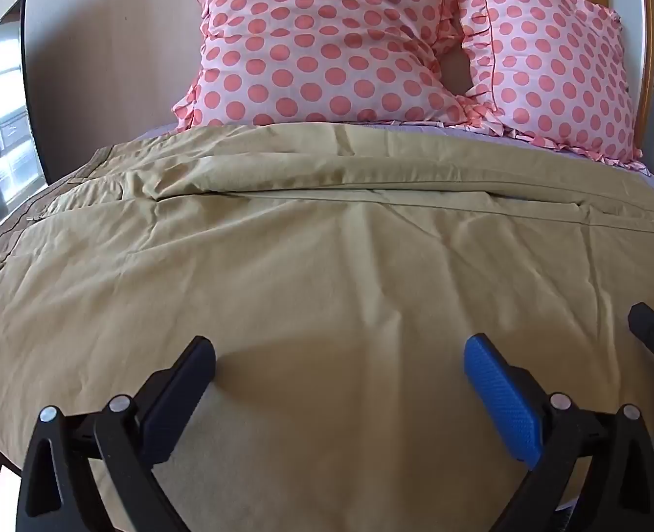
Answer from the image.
Give me the depth of point (137, 165). I need it in centimeters. No need to be exact. Return JSON.
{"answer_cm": 31}
What depth does the camera see point (339, 26) at (centimeters)? No need to be exact. Return JSON.
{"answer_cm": 35}
I want to know how far point (306, 72) is from point (346, 500). I need it in centimeters. No need to be exact. Return JSON.
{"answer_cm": 44}
From the camera's viewpoint, is point (355, 422) closer in than point (346, 500)? Return JSON.
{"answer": false}
Give the depth of point (560, 78) relative to the camera. I need it in centimeters. No need to be exact. Return JSON.
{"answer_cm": 30}
Compute the depth of point (264, 477) in camera coordinates. I need it in centimeters. No need to be exact. Return JSON.
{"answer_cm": 8}
Straight-line distance, point (355, 422) to point (264, 477) (centimeters)? No need to be exact. Return JSON.
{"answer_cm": 4}
What's the depth to point (306, 72) (centimeters)? No need to be exact. Return JSON.
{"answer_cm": 35}
